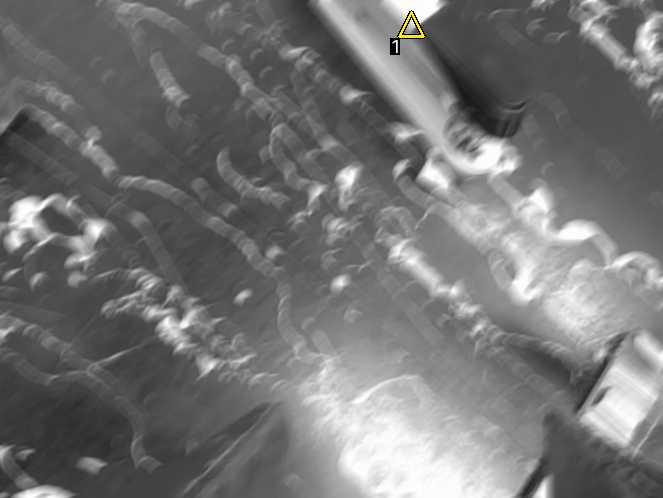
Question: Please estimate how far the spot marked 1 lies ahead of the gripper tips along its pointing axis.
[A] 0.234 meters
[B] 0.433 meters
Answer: [A] 0.234 meters

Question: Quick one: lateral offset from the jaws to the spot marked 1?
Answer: Left 0.005 meters

